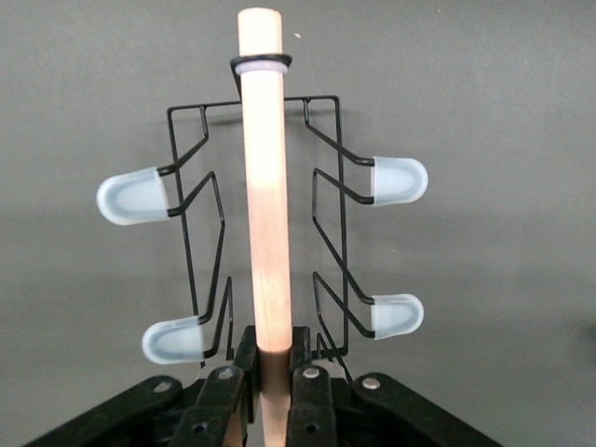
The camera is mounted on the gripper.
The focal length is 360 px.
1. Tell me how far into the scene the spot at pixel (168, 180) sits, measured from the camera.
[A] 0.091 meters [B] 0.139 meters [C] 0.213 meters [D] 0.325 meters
D
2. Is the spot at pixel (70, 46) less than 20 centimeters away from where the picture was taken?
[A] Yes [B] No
B
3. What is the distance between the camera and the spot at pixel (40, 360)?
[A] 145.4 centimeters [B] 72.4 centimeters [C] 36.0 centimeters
C
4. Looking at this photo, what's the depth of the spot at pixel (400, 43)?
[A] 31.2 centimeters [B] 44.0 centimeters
A
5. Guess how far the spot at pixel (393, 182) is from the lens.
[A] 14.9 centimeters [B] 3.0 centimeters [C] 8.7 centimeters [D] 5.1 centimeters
A
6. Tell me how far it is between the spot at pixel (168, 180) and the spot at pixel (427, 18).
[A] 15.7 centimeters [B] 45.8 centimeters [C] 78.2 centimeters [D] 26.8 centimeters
D
